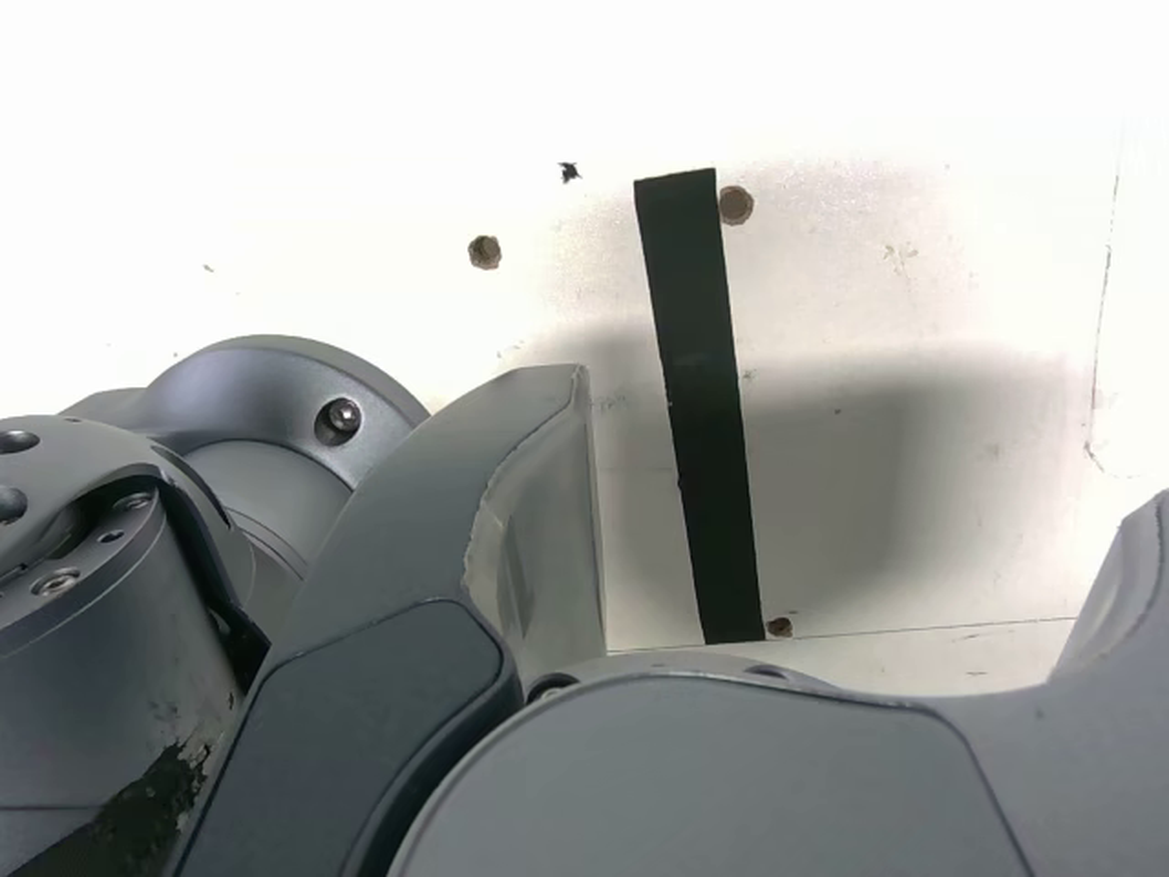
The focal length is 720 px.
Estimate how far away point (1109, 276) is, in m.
0.175
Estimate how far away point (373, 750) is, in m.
0.063
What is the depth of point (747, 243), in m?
0.179
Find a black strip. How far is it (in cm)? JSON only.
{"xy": [676, 205], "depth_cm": 17.6}
